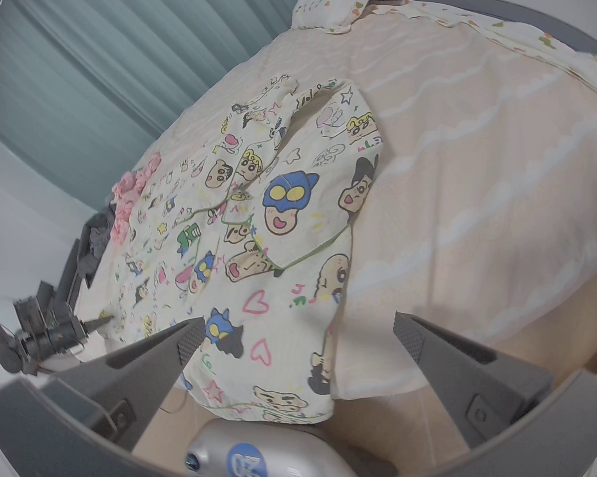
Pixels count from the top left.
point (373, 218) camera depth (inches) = 5.9
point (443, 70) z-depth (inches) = 6.6
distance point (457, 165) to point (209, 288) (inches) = 9.9
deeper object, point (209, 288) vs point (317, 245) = point (209, 288)
